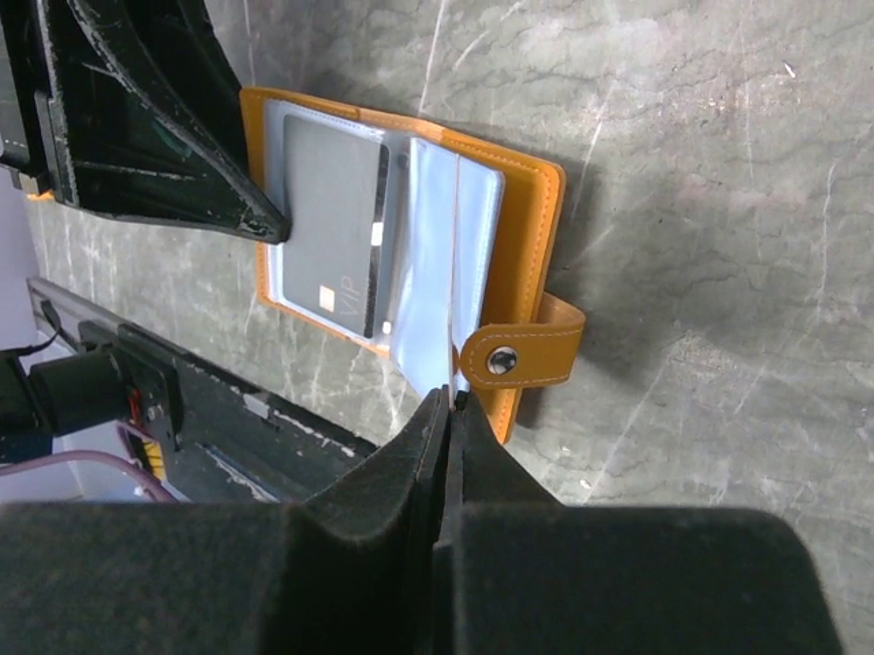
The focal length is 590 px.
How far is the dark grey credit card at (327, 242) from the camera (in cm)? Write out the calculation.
Actual size ≈ 8.1 cm
Opposite edges: (322, 316), (337, 130)
Size in pixels = sqrt((337 - 322)^2 + (316 - 130)^2) = 187 px
Depth = focal length * actual size / size in pixels = 590 * 8.1 / 187 = 25.6 cm
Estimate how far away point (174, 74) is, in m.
0.233
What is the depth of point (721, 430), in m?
0.175
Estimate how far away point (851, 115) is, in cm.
13.6
